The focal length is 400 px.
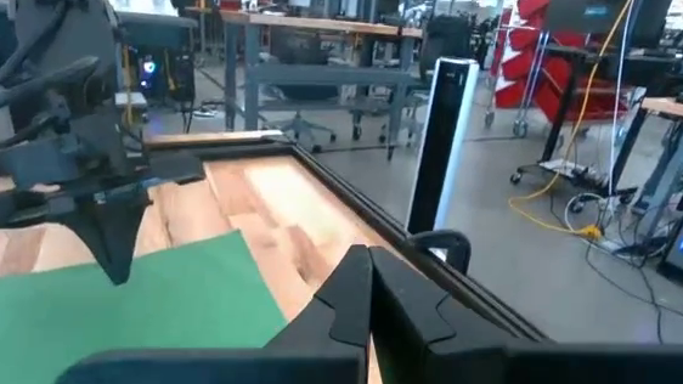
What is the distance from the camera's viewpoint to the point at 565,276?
77.87 inches

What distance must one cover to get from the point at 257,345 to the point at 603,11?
10.601 feet

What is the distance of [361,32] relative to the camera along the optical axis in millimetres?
2878

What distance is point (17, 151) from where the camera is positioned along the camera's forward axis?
270 mm

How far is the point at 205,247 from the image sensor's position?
479 millimetres

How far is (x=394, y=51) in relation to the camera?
3.39m

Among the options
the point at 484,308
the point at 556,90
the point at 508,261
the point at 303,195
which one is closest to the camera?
the point at 484,308

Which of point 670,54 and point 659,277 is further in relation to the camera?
point 670,54

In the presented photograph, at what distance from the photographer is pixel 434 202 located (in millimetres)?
1638

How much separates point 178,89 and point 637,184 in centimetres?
368.7

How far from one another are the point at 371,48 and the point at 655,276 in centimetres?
243.0

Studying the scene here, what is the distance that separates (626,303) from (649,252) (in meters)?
0.62

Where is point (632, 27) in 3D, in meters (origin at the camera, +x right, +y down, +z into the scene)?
(1.789, -1.012, 2.491)

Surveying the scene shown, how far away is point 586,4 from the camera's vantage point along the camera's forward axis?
9.175 feet

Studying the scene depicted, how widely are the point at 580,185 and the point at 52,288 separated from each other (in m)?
3.20

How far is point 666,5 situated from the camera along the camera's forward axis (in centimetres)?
242.2

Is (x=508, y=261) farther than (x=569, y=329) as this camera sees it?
Yes

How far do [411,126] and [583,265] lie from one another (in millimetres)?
2092

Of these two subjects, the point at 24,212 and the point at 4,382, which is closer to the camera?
the point at 4,382

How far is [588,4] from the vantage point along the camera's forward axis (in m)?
2.79

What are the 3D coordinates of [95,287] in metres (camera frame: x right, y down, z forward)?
(-0.250, 0.097, 0.390)

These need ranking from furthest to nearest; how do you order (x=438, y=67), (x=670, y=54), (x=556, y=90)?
(x=556, y=90), (x=670, y=54), (x=438, y=67)

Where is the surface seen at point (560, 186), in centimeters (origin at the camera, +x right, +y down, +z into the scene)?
(170.5, -4.2, 312.4)
